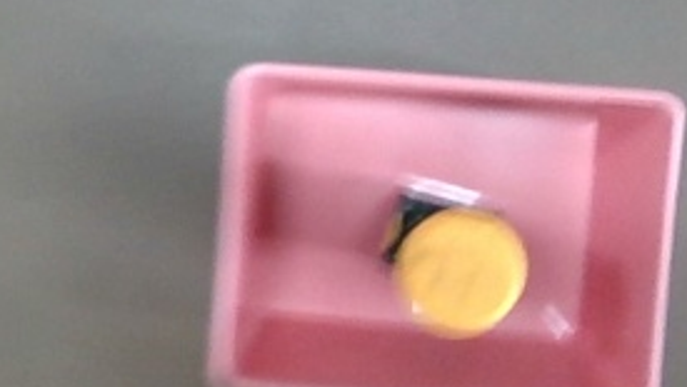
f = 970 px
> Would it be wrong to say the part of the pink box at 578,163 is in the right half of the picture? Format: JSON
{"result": "no"}
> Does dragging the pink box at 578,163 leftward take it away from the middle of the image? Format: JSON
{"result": "no"}
